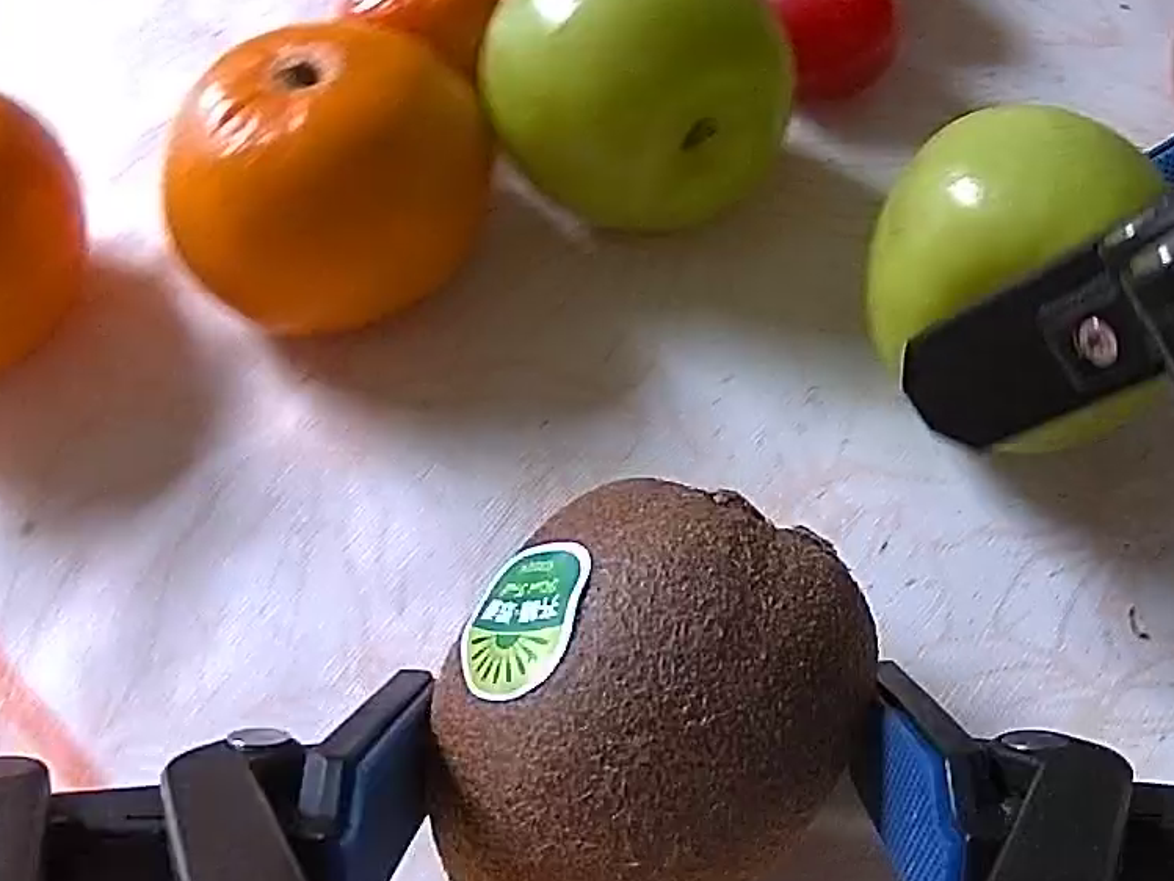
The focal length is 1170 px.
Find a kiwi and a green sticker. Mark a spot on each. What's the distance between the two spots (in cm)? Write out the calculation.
Kiwi: pixel (679, 723), depth ≈ 11.7 cm
Green sticker: pixel (513, 645), depth ≈ 12.4 cm
Difference in the image plane ≈ 1.9 cm
Depth difference = 12.4 - 11.7 = 0.7 cm
Straight-line distance = √(difference in the image plane² + depth difference²) = √(1.9² + 0.7²) = 2.0 cm
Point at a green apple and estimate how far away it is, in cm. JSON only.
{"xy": [635, 72], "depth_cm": 17.7}
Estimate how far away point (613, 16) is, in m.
0.177
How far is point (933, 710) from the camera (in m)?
0.120
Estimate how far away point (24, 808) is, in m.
0.084
